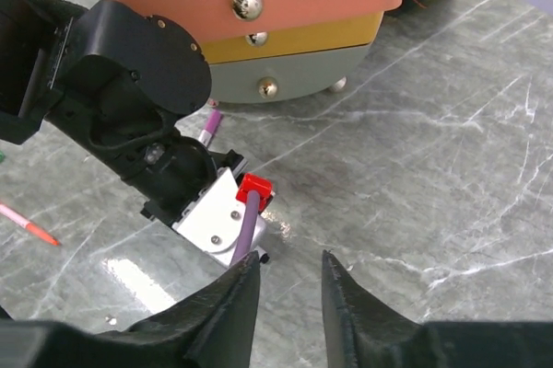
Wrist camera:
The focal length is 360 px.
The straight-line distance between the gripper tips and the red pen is 43.9 cm.
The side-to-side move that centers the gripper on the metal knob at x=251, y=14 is 2.9 cm left.
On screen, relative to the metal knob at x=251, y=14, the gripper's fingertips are lower.
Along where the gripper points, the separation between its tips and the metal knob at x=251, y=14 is 17.1 cm.
